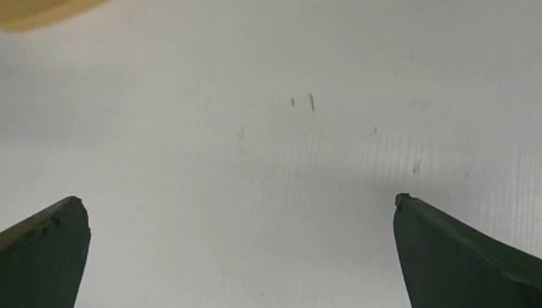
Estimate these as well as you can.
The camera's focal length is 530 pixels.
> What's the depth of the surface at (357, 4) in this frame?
approximately 435 mm
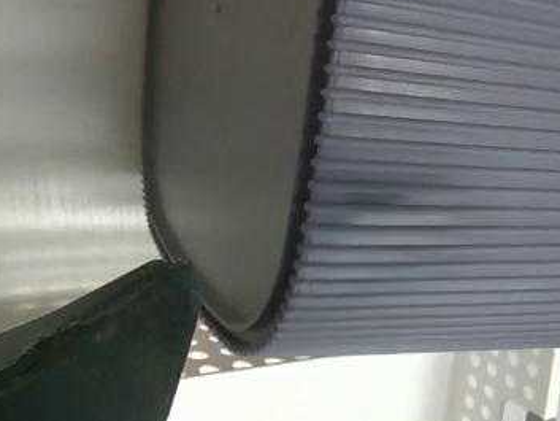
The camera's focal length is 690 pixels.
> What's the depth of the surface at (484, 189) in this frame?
approximately 175 mm
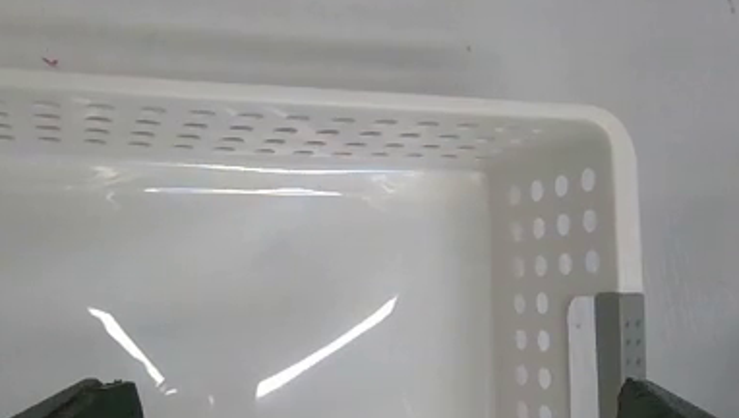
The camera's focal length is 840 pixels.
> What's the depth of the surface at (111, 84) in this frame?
approximately 247 mm
